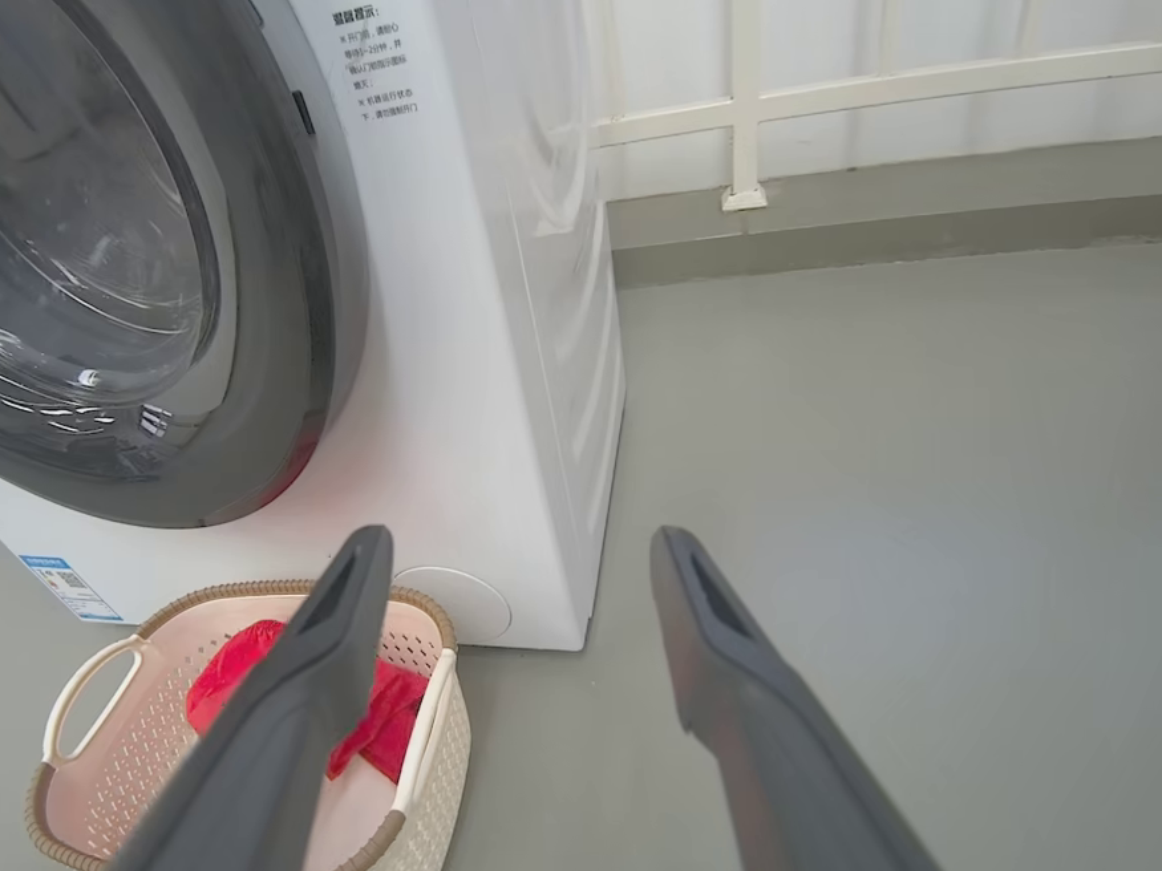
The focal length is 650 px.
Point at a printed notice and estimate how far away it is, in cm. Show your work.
Pixel: (373, 47)
Edges: (345, 69), (407, 56)
Span in pixels = sqrt((407 - 345)**2 + (69 - 56)**2) = 63 px
Physical span ~ 2.9 cm
Depth = focal length * physical span / span in pixels = 650 * 2.9 / 63 = 29.9 cm
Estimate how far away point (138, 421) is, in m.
0.431
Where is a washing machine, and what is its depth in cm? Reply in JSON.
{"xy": [7, 140], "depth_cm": 36.5}
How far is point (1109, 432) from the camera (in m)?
0.617
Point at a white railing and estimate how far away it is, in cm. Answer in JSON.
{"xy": [851, 90], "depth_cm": 91.3}
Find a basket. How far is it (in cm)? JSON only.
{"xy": [403, 817], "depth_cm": 33.8}
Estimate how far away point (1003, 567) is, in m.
0.524
